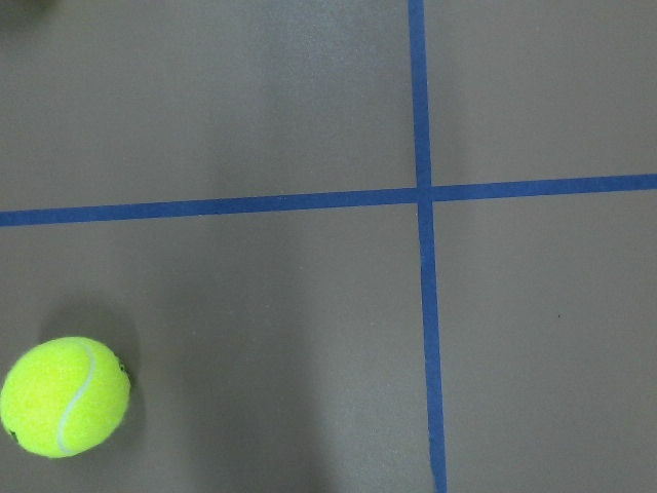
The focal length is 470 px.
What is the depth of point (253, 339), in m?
0.32
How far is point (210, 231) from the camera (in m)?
0.32
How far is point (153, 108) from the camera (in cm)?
31.7
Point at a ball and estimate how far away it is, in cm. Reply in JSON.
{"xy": [63, 396], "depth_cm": 25.8}
